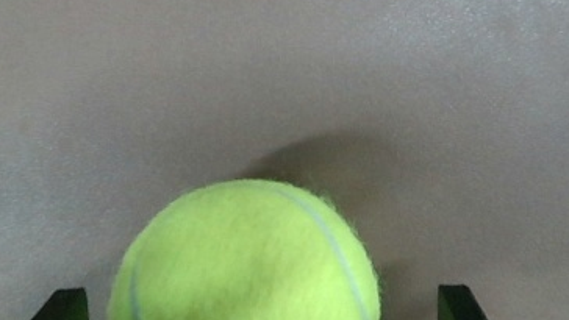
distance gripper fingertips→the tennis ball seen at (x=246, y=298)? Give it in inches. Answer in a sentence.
The tennis ball seen at (x=246, y=298) is located 1.5 in from the end effector's fingertips.
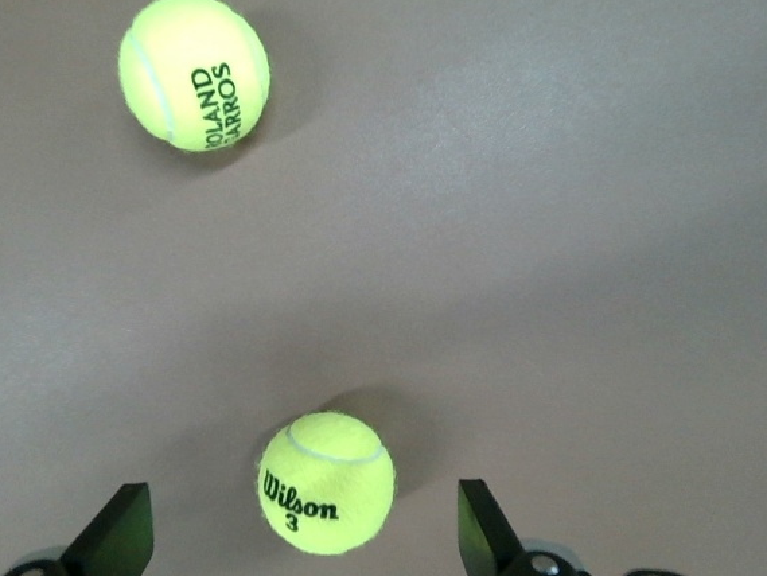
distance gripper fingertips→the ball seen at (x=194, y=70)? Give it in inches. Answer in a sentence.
The ball seen at (x=194, y=70) is located 6.7 in from the end effector's fingertips.
